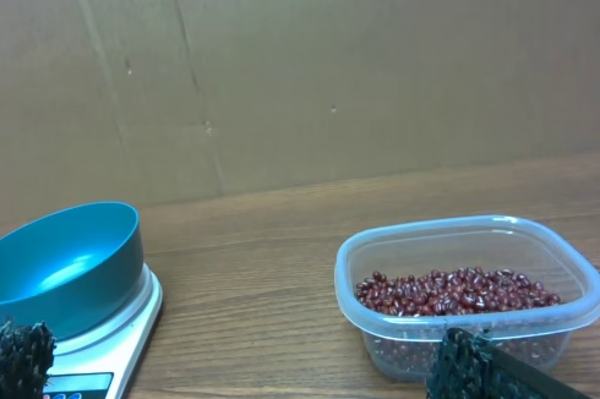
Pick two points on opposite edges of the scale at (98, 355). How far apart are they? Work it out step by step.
Actual span ~ 6.0 cm
Opposite edges: (74, 336), (137, 363)
Apparent span = sqrt((137 - 74)**2 + (363 - 336)**2) = 69 px
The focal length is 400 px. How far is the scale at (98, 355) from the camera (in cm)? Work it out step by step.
Distance from the camera = focal length * actual span / apparent span = 400 * 6.0 / 69 = 34.8 cm
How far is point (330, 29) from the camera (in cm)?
53.0
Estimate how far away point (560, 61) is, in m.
0.51
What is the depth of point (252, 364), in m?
0.33
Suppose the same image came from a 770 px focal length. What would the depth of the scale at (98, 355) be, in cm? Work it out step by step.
Distance from the camera = focal length * actual span / apparent span = 770 * 6.0 / 69 = 67.0 cm
